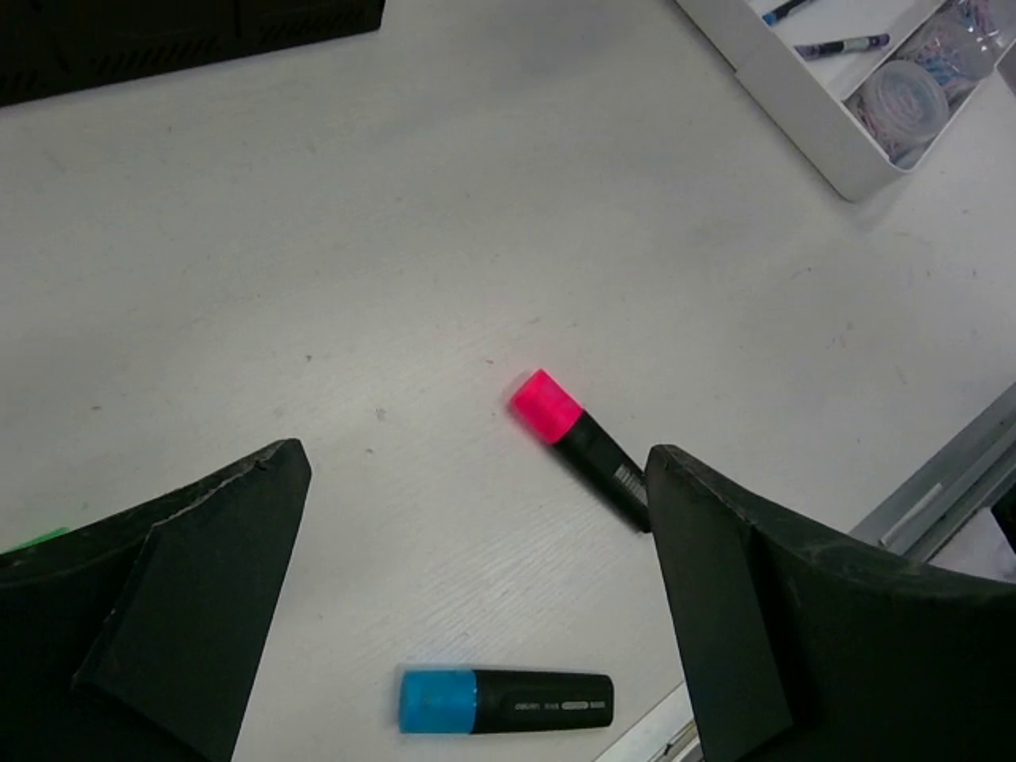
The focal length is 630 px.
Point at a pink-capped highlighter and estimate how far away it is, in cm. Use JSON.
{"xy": [542, 404], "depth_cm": 32.5}
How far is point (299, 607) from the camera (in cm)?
28.1
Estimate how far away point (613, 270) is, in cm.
37.8
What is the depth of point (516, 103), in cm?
38.5
